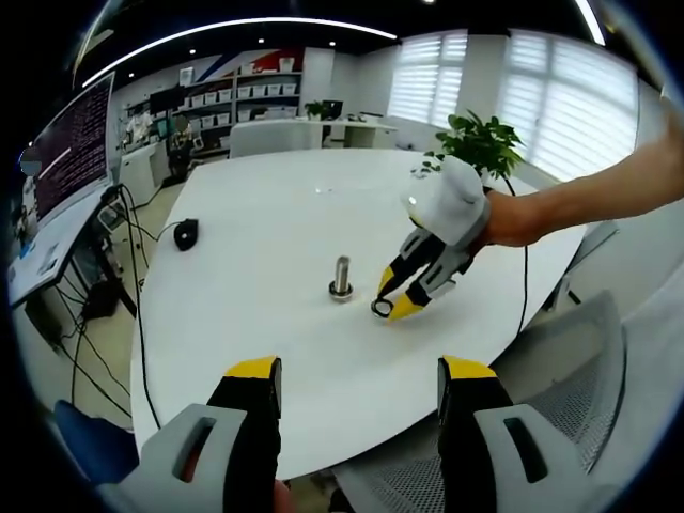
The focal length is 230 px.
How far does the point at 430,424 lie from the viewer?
19.6cm

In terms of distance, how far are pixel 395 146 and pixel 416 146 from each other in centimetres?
39.6

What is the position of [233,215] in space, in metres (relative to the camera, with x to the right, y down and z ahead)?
(-0.296, -0.114, 0.497)

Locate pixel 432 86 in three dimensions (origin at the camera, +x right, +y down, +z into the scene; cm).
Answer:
(121.6, -269.8, 255.1)

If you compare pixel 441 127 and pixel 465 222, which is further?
pixel 441 127

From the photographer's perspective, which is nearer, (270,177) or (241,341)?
(241,341)

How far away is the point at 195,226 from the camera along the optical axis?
0.41 meters

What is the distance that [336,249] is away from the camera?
0.43 meters

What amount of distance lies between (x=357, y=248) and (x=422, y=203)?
0.24 metres

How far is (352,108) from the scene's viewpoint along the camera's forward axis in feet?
14.03

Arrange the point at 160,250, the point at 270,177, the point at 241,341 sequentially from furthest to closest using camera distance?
the point at 270,177
the point at 160,250
the point at 241,341

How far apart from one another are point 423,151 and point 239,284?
347.9 cm

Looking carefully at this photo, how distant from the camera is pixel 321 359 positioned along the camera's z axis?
25.3 centimetres

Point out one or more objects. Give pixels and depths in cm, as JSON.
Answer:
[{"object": "bolt", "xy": [342, 278], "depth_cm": 31.0}]

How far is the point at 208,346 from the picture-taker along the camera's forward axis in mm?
237

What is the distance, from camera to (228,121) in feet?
10.70

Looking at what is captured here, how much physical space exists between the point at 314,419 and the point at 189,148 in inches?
165.50

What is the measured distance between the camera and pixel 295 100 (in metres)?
3.62
